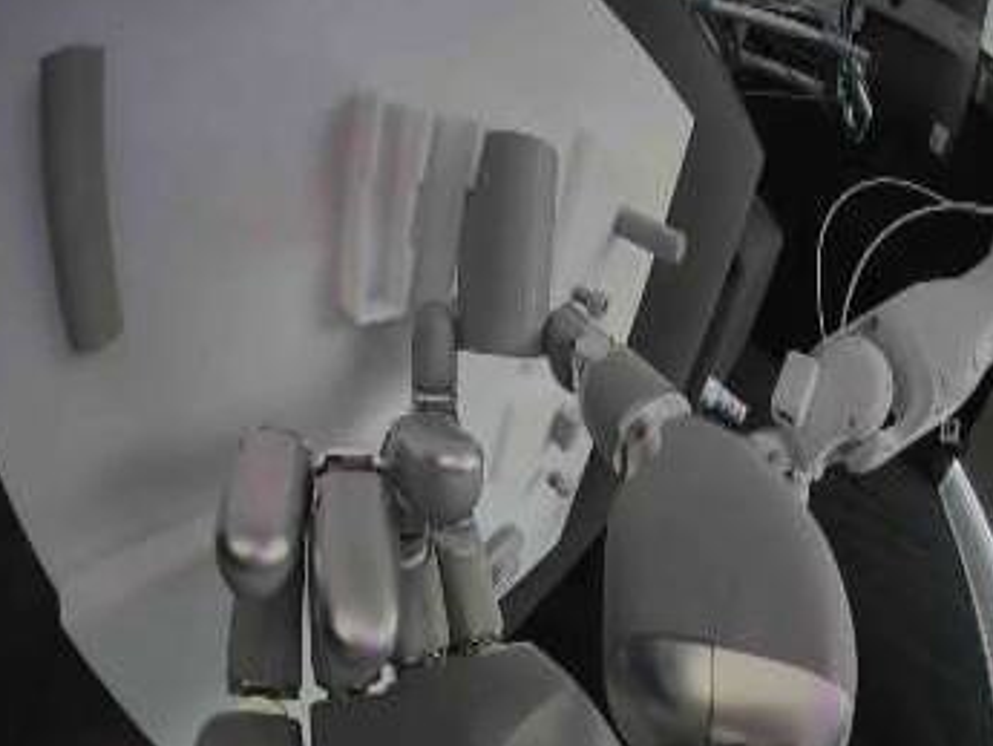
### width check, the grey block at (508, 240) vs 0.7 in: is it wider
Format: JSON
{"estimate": true}

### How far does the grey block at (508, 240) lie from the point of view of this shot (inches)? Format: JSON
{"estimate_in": 5}

